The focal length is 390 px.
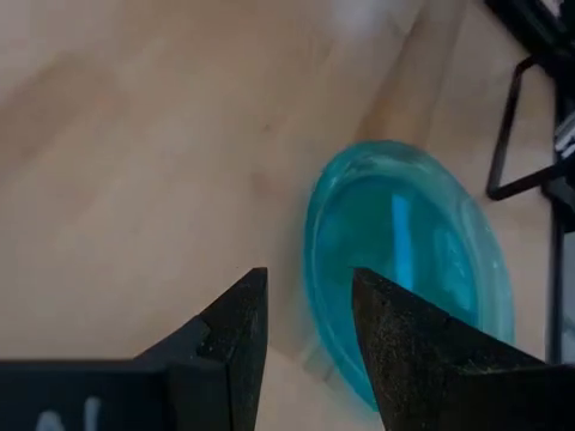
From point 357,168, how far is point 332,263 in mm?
62

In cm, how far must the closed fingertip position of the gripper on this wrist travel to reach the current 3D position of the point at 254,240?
8.0

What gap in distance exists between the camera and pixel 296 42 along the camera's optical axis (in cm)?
24.6

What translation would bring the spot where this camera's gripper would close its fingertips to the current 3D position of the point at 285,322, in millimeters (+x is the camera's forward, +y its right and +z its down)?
(71, -9, 30)

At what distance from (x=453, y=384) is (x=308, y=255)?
14.1 cm

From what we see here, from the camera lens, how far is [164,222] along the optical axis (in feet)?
0.542

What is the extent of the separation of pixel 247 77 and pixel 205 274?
11.3cm

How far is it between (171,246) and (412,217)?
152mm

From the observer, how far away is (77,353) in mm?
134

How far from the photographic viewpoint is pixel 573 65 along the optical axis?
43.2cm

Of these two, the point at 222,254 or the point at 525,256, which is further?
the point at 525,256

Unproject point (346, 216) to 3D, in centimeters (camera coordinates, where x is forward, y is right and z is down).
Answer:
(22.0, 3.3, 0.0)

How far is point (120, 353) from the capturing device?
0.141 metres

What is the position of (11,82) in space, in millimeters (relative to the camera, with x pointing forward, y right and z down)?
(149, -109, -52)

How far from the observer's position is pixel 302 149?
0.220 m

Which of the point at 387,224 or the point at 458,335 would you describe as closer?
the point at 458,335

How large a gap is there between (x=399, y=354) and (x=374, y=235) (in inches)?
6.13

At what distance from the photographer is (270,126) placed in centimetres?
21.3

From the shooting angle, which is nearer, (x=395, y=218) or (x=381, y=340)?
(x=381, y=340)

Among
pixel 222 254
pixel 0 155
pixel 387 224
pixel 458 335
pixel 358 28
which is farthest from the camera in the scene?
pixel 358 28

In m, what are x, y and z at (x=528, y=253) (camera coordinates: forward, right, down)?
(0.312, 0.193, 0.030)

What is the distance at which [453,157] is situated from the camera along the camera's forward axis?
0.984 feet

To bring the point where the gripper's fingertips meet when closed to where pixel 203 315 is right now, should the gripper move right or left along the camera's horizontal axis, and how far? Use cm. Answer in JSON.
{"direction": "left", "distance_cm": 2.4}

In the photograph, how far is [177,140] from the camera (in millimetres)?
181

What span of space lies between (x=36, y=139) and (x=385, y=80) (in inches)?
8.92

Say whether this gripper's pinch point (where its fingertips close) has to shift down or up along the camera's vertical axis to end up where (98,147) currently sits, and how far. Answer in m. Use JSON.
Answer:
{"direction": "up", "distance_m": 0.048}

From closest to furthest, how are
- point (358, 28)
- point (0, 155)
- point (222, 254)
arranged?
point (0, 155) → point (222, 254) → point (358, 28)
